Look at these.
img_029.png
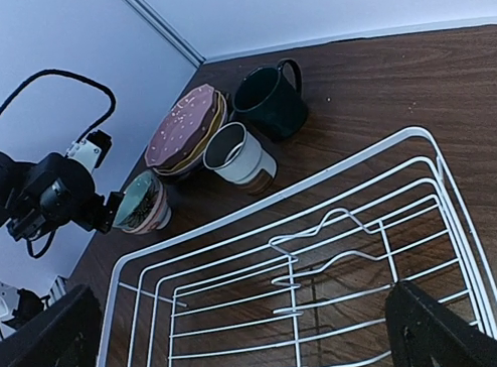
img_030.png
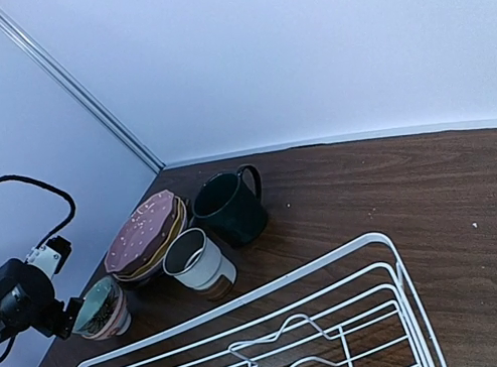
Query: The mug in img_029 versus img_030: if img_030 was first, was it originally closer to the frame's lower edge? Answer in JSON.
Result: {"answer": "yes"}
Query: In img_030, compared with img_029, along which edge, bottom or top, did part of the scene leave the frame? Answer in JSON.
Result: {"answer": "bottom"}
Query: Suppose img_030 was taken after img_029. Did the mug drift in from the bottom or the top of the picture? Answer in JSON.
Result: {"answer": "the top"}
